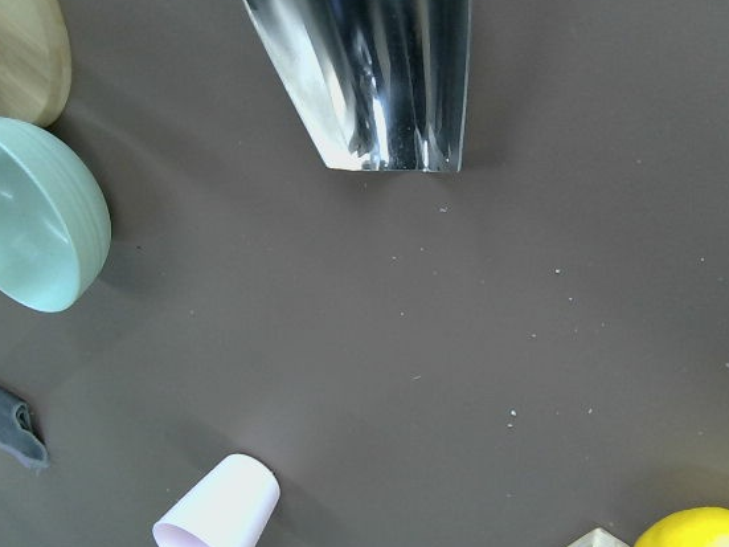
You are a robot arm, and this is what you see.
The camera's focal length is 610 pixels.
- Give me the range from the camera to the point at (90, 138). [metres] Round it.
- 0.40 metres.
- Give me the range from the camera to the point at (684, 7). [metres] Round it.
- 0.22 metres.
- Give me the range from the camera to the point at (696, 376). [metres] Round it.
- 0.29 metres.
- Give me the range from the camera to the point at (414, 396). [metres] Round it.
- 0.39 metres.
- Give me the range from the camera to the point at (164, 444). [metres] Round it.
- 0.58 metres.
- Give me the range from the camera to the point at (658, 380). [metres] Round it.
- 0.30 metres.
